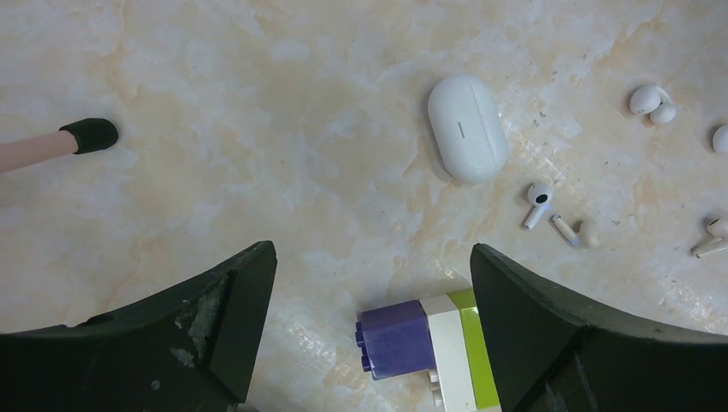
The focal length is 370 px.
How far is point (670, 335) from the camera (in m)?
0.064
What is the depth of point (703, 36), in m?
0.242
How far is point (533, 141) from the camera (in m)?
0.244
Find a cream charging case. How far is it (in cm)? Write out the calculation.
Position in the image: (461, 105)
Endpoints: (452, 76), (482, 181)
Apparent size = √((482 − 452)² + (181 − 76)²) = 109 px
Physical size ≈ 6.5 cm
Distance = focal length × physical size ÷ apparent size = 370 × 6.5 ÷ 109 = 22.1 cm
